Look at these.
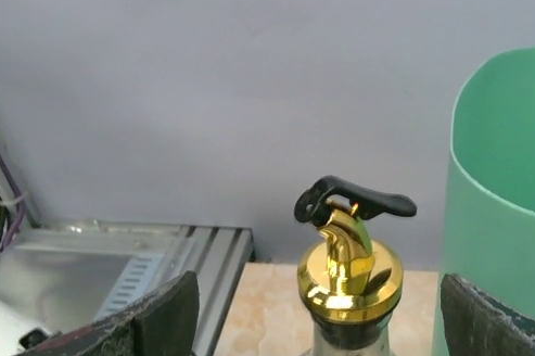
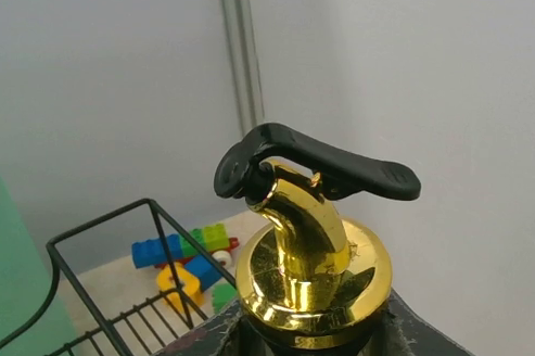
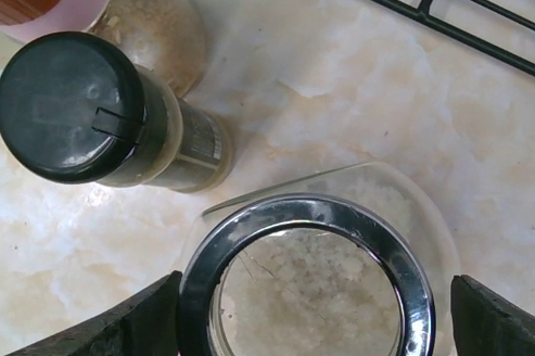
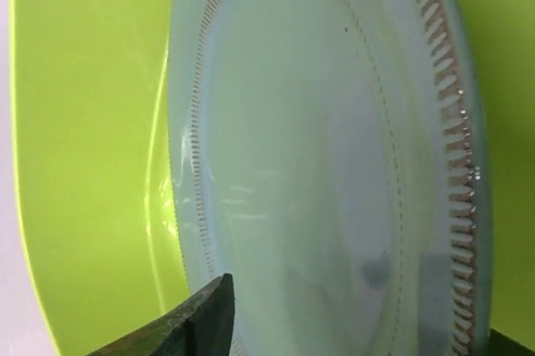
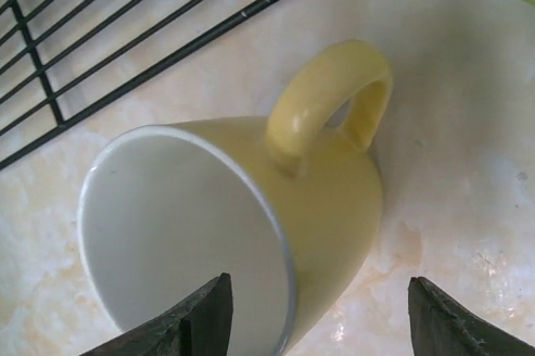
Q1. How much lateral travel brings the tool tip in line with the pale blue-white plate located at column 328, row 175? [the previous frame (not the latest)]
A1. right: 3 mm

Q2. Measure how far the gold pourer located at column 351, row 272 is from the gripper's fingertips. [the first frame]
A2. 11 mm

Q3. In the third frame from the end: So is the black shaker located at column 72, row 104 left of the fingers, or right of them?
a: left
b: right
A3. a: left

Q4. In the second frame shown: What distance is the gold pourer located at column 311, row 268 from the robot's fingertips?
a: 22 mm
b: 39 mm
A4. b: 39 mm

